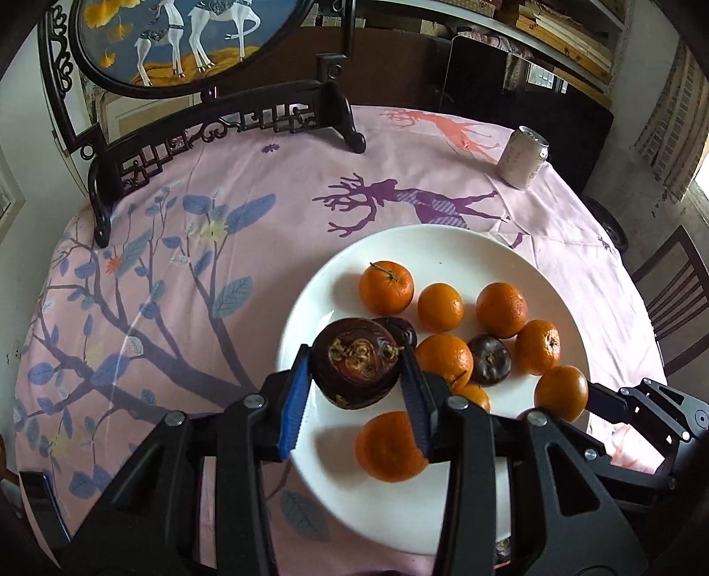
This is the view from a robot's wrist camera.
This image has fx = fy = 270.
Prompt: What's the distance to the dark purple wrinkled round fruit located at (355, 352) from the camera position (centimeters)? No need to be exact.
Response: ~11 cm

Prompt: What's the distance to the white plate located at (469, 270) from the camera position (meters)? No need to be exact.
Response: ~0.23 m

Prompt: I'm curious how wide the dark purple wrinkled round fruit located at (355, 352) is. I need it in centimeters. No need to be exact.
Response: ~4 cm

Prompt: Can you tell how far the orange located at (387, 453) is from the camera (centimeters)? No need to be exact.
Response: ~12 cm

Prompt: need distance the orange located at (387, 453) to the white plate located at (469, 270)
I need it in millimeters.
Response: ~172 mm

